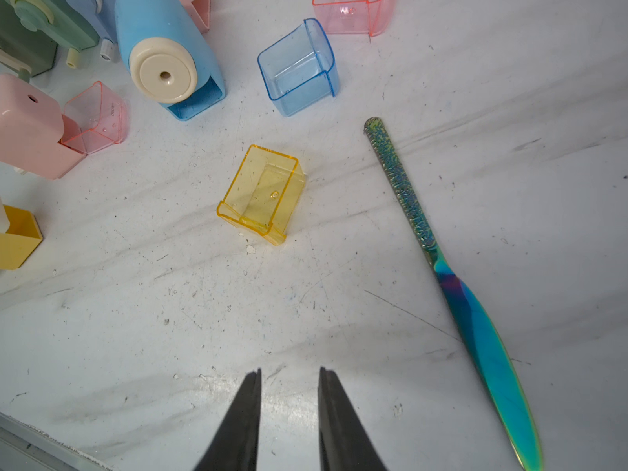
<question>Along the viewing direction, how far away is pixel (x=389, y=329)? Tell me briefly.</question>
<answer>The depth is 18.6 cm.</answer>
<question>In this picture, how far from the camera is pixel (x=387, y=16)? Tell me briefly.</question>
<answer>About 23.5 cm from the camera.</answer>
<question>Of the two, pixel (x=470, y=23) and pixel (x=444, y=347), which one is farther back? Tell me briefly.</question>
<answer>Pixel (x=470, y=23) is the more distant one.</answer>
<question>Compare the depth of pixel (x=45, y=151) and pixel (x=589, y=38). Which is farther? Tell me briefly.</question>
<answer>Pixel (x=45, y=151) is farther.</answer>
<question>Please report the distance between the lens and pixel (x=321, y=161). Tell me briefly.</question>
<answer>22.1 cm or so.</answer>
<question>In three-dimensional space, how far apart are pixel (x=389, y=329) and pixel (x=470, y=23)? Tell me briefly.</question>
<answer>Roughly 22.8 cm.</answer>
